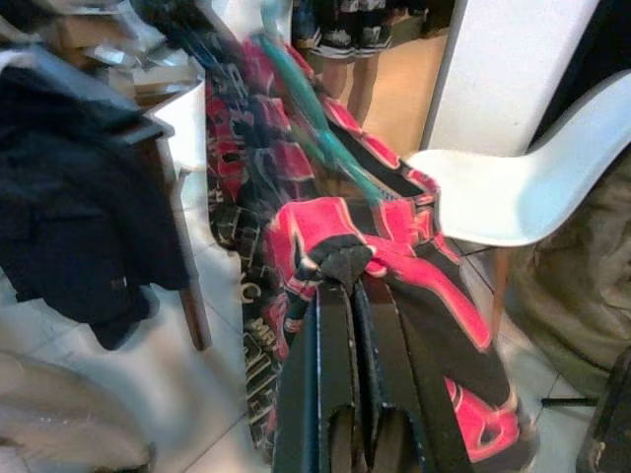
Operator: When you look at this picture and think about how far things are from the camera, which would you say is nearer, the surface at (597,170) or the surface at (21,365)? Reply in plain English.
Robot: The surface at (21,365) is closest.
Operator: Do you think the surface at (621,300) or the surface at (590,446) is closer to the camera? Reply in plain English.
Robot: I'd say the surface at (590,446).
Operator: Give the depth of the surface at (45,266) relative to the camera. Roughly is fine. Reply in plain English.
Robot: It's roughly 560 millimeters from the lens.
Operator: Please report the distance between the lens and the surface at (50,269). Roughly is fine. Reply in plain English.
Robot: It's roughly 565 millimeters from the lens.
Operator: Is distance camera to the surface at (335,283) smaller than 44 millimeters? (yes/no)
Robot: No.
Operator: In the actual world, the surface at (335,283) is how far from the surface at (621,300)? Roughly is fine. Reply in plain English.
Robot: Close to 1053 millimeters.
